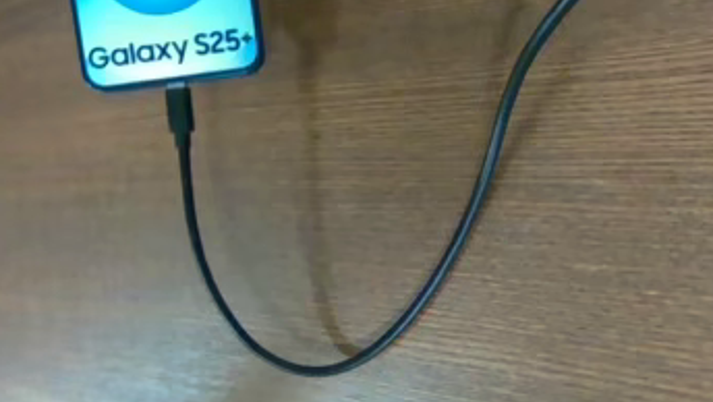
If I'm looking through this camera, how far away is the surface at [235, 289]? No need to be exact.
Close to 0.32 meters.
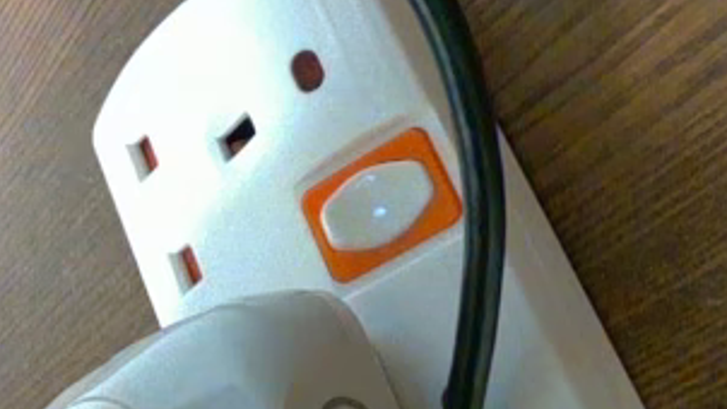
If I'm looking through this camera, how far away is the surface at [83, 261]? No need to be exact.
Close to 0.22 meters.
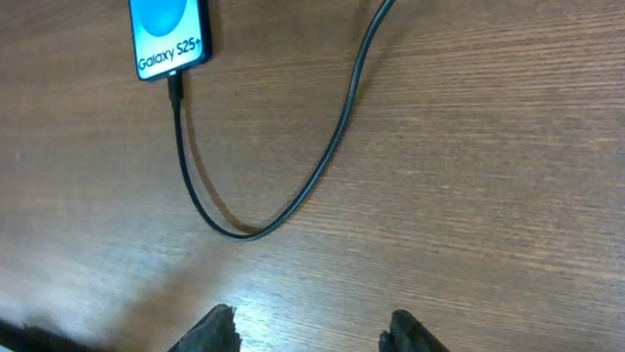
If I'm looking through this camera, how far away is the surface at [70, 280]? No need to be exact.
Close to 0.40 meters.
